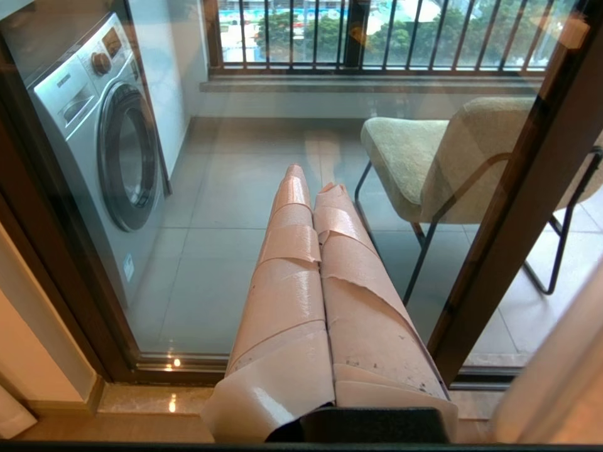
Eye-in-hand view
Q: At what distance from the camera does the spot at pixel (x=354, y=25) appear? (Unit: inches) Roughly is fine. Digits only.
A: 24
Q: Which lies at the greater depth: the spot at pixel (x=183, y=356) or the spot at pixel (x=71, y=247)?
A: spot at pixel (x=183, y=356)
Q: How far do you reckon the spot at pixel (x=176, y=304) is from the spot at pixel (x=354, y=25)? (Unit: inches) Roughly is fine. Digits only.
A: 31
Q: Work out how far the spot at pixel (x=539, y=294) is from the camera's viewpoint. (Unit: inches) Roughly is fine. Digits only.
A: 63
Q: Can you tell me which is farther away, the spot at pixel (x=93, y=181) or the spot at pixel (x=458, y=19)?
A: spot at pixel (x=93, y=181)
